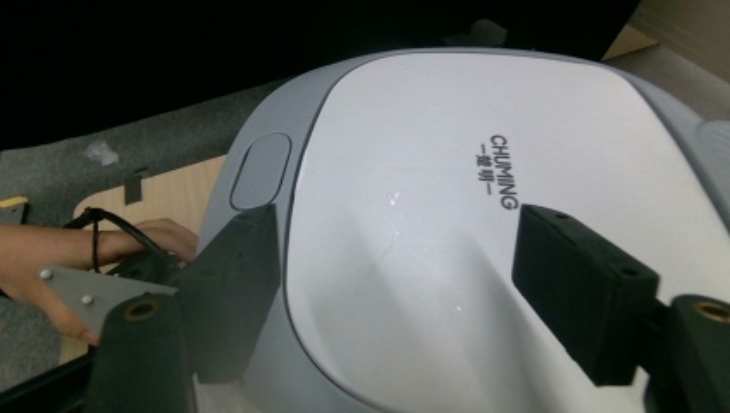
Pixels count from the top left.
Estimate the real-world distance between the spot at pixel (x=500, y=86) and the lid at (x=448, y=214).
8.0 cm

the spot at pixel (x=433, y=176) or the spot at pixel (x=424, y=288) nearer to camera
the spot at pixel (x=424, y=288)

Checking: how far is the lid at (x=448, y=214) from my camera right now?
13.4 cm

Which is closer: the spot at pixel (x=55, y=289), the spot at pixel (x=350, y=67)?
the spot at pixel (x=350, y=67)

Check the photo: how much farther is the spot at pixel (x=708, y=95) than the spot at pixel (x=383, y=255)?
128.4 cm

Report the depth value at the spot at pixel (x=500, y=86).
17.5 cm

